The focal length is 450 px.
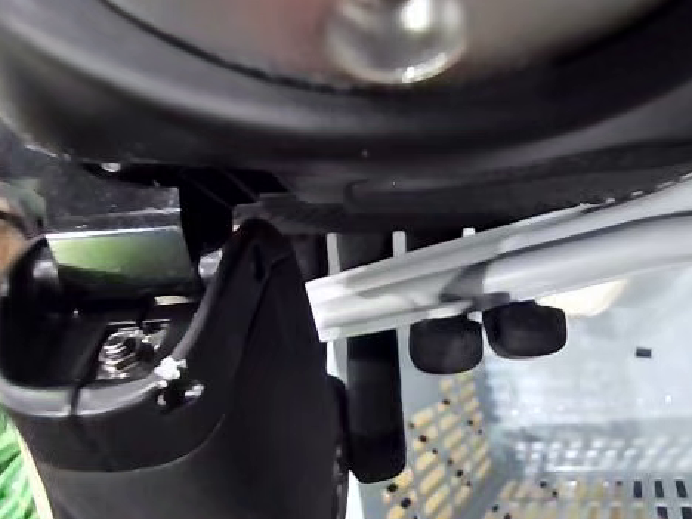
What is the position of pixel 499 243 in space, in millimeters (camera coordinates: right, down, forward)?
(33, -3, 95)

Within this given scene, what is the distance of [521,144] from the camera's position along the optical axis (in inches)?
2.08

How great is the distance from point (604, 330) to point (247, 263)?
35.1 centimetres

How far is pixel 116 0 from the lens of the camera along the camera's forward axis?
0.045 m

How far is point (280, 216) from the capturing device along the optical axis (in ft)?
0.263

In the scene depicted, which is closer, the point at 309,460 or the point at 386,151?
the point at 386,151

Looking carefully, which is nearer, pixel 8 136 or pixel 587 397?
pixel 8 136

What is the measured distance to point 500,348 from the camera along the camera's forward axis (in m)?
0.122

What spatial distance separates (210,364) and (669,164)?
0.066 metres

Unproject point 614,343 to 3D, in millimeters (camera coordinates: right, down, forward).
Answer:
(205, 65, 334)

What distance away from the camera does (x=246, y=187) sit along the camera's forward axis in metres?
0.067

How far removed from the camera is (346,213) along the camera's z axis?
78 mm

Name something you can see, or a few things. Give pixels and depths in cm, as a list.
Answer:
- basket handle [565,262]: 8.9 cm

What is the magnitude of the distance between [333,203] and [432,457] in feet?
0.914

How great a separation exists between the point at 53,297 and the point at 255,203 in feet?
0.103

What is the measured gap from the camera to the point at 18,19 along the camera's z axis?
0.044m

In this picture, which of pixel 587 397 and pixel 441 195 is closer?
pixel 441 195

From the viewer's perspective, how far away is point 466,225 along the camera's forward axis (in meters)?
0.089
